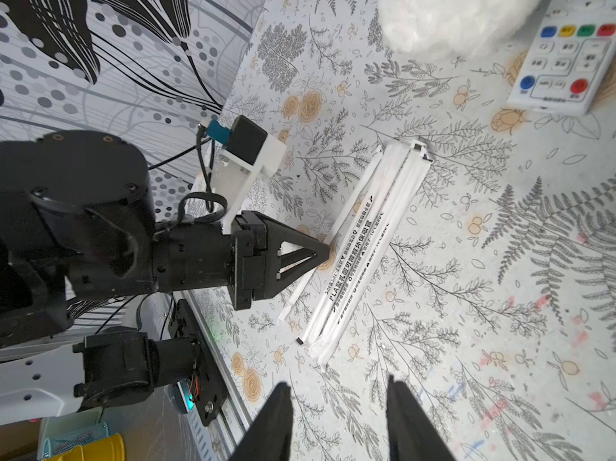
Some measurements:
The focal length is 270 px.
In image pixels, stepping by dx = x of the white plush toy minus x of the long white remote moves you which way, left or right?
left

If the arm was aimed at the long white remote but stopped at the white plush toy, on which side of its target did it miss, left or right?
left

